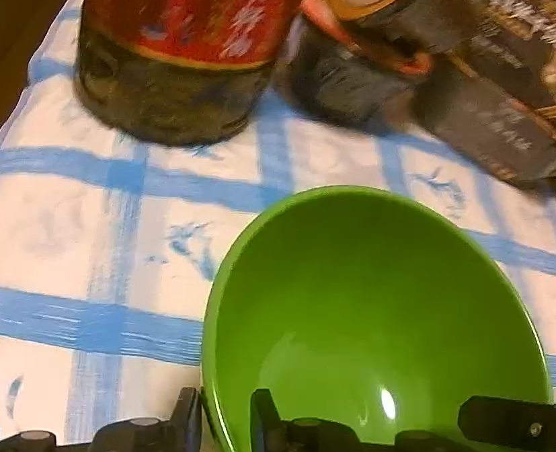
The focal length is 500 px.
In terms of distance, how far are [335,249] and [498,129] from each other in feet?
1.11

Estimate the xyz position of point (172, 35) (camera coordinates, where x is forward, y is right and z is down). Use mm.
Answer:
(299, -64, -123)

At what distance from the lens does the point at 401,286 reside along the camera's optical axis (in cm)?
22.2

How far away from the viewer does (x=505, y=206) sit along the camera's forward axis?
1.561 ft

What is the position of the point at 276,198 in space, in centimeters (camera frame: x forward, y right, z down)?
(36.4, -0.1, -2.0)

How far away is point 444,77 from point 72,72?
1.129ft

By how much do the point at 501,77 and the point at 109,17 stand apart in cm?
35.2

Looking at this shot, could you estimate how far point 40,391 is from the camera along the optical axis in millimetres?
221

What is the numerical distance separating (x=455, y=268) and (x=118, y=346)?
17.5 cm

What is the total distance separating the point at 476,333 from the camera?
0.21 metres

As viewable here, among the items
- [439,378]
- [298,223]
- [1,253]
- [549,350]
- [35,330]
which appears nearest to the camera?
[298,223]

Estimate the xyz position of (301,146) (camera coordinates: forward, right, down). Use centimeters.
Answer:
(41.0, 2.0, -6.5)

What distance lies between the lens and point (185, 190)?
1.110 ft

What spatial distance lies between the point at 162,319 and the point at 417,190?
261 mm

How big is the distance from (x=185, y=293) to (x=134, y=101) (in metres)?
0.14

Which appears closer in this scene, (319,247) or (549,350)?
(319,247)

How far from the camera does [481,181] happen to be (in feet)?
1.59

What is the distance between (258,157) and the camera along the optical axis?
0.39 metres

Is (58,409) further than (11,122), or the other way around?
(11,122)

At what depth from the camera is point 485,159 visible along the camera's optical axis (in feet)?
1.61

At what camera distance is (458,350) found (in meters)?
0.21

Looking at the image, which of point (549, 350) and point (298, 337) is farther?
point (549, 350)

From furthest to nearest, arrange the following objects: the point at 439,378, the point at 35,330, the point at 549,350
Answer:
the point at 549,350
the point at 35,330
the point at 439,378
